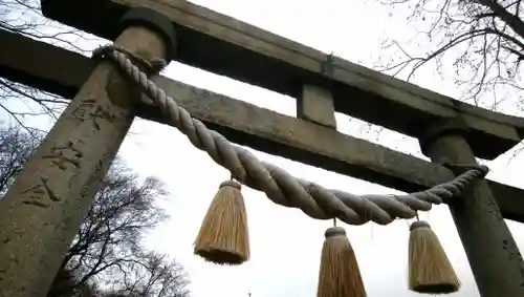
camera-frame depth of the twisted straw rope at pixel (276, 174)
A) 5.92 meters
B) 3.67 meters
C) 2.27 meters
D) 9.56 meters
B
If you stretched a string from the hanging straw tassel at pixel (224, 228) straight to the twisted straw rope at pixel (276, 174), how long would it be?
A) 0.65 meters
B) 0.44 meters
B
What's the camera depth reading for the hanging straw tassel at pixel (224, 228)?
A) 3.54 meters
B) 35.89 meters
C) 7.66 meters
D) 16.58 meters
A
